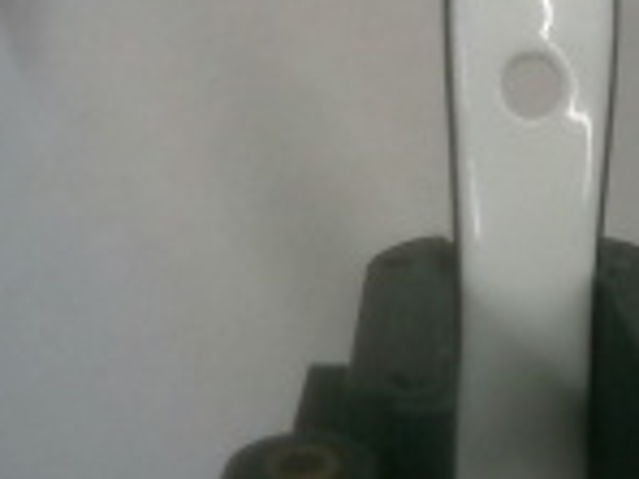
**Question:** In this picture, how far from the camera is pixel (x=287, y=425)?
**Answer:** 6.3 in

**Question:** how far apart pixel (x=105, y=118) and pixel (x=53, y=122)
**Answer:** 0.4 in

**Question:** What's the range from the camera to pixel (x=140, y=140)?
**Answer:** 6.8 in

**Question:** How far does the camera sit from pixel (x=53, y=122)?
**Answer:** 6.9 in

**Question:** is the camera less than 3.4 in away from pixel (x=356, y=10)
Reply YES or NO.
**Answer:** NO

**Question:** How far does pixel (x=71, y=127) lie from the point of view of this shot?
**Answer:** 6.9 in

